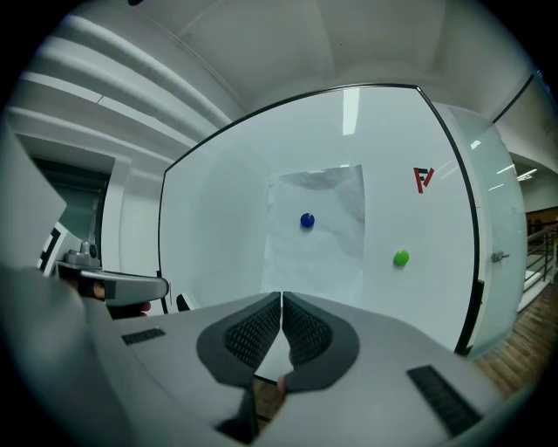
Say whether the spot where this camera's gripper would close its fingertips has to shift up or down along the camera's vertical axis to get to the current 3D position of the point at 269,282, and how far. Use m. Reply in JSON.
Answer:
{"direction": "down", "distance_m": 0.081}

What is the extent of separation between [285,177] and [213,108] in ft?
2.375

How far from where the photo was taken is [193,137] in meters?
0.705

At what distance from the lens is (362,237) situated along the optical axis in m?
0.230

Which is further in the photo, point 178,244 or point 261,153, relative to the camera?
point 178,244

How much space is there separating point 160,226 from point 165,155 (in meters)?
0.599

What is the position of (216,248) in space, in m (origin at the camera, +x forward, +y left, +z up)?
(0.366, 0.191, -0.070)

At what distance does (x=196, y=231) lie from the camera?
41.1 centimetres

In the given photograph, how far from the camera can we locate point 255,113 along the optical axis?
36.3 cm

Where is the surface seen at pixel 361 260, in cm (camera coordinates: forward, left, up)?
(22.7, -15.5, -6.9)

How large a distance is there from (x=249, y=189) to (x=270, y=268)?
0.209 metres

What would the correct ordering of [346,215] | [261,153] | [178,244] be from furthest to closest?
1. [178,244]
2. [261,153]
3. [346,215]

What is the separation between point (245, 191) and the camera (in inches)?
13.51

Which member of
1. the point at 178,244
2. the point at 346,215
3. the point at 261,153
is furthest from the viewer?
the point at 178,244

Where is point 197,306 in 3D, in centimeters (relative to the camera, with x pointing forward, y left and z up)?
(39.2, 30.8, -30.2)

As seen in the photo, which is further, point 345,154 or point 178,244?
point 178,244

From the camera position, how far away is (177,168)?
529mm

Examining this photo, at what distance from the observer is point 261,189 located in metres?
0.325

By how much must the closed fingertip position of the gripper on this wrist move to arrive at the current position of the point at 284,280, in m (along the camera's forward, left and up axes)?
(0.173, -0.015, -0.071)

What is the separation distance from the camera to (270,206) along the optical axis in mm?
310

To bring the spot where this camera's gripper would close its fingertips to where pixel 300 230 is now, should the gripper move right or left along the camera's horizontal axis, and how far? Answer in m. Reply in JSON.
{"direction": "right", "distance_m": 0.048}

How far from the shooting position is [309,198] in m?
0.276

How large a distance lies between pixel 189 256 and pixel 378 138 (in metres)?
0.667

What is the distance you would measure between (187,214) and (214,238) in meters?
0.188

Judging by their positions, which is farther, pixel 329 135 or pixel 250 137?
pixel 250 137

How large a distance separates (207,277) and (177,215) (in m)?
0.314

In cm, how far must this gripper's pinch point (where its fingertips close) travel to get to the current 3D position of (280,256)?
18.3
